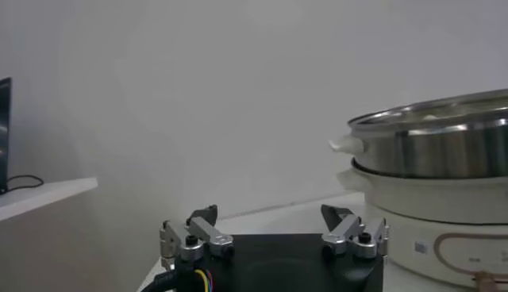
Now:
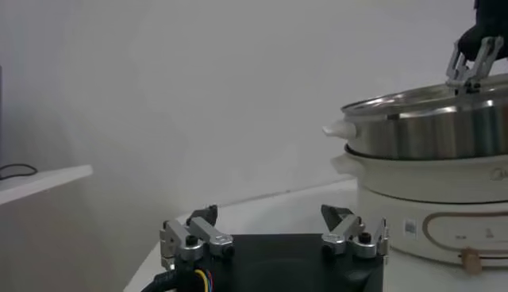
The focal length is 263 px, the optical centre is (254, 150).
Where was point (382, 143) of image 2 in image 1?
[391, 160]
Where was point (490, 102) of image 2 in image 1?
[503, 121]
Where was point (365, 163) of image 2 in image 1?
[372, 179]
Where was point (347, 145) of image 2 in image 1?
[353, 160]
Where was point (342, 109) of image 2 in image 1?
[348, 123]
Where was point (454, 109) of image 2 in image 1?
[465, 127]
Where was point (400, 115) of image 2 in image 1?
[409, 132]
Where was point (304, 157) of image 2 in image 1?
[310, 169]
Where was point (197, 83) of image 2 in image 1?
[203, 95]
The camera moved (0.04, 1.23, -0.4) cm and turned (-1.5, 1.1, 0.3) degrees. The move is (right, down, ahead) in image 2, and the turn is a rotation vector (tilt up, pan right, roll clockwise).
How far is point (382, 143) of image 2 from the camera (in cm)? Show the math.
Same point in image 1: (391, 160)
Lens distortion: small
With the camera's turn undone = (391, 160) rotated by (1.5, -1.1, -0.3) degrees = (385, 152)
Shift in y = 152 − 143 = 9 px, too small to triangulate
Estimated depth ≈ 35.5 cm
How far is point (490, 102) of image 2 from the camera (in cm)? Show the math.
Same point in image 1: (503, 121)
Lens distortion: small
With the camera's turn undone = (503, 121) rotated by (1.5, -1.1, -0.3) degrees = (494, 113)
Shift in y = 113 − 102 = 11 px
Pixels from centre = 113 − 150 = -37 px
Depth = (focal length × move down − pixels from centre × move ahead) ÷ shift = (263 × 1.23 − (-37) × (-0.4)) ÷ 11 = (323.49 − 14.8) ÷ 11 = 308.69 ÷ 11 = 28.1 cm
